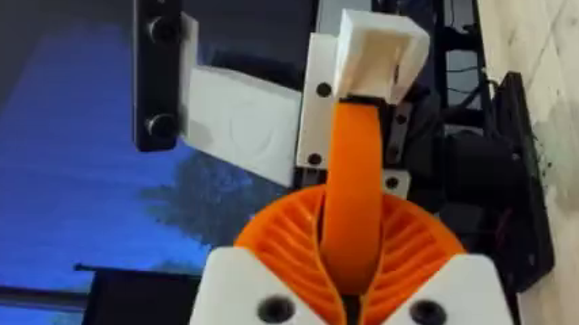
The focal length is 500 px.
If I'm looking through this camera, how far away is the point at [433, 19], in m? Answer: About 0.852 m.
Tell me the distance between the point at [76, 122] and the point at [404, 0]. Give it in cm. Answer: Somewhere around 175.4 cm.
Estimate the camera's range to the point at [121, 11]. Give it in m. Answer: It's roughly 2.530 m from the lens.
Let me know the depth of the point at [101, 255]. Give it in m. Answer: I'd estimate 2.087 m.
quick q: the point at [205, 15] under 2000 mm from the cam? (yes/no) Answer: No.
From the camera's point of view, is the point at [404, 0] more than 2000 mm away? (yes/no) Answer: No.
